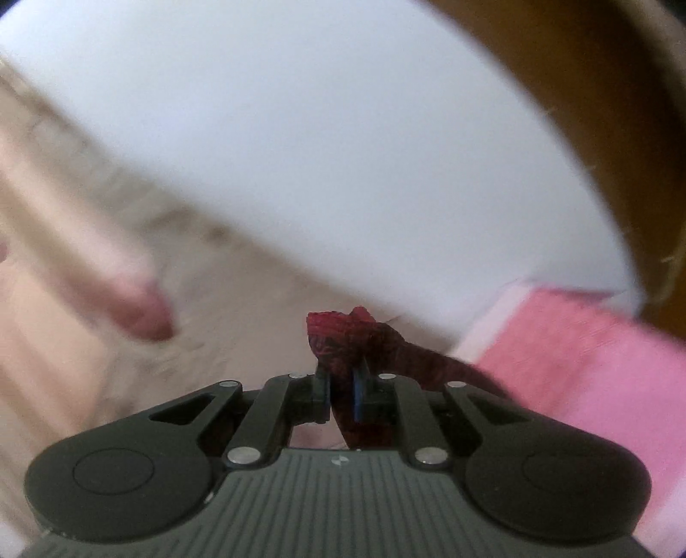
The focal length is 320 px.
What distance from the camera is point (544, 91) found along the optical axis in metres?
0.36

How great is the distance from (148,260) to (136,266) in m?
0.02

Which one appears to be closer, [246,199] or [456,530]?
[456,530]

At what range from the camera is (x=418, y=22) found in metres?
0.33

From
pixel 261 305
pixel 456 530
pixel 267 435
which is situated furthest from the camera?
pixel 261 305

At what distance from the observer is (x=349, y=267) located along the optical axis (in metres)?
0.39

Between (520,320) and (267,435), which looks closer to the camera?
(267,435)

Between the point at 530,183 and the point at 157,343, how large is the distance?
0.55 metres

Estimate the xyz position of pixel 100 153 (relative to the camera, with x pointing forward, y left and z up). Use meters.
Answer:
(0.327, 0.340, 0.191)

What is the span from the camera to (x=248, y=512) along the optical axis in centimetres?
4.0

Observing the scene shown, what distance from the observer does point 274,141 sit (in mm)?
355

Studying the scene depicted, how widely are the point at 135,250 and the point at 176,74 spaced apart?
24.7 centimetres

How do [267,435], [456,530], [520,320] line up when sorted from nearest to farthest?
[456,530], [267,435], [520,320]

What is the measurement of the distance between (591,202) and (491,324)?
0.30 meters

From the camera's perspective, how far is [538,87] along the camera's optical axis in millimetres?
355

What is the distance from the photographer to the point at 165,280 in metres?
0.37

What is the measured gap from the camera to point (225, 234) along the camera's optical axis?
36.9 cm

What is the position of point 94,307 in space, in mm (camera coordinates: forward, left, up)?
(321, 317, -23)

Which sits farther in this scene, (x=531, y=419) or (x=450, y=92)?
(x=450, y=92)

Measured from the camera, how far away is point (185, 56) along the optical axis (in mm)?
313

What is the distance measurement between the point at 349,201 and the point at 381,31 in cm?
25.4

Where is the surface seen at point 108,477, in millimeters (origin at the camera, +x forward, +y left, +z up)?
(40, 44, -35)

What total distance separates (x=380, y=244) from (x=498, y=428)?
1.122 ft
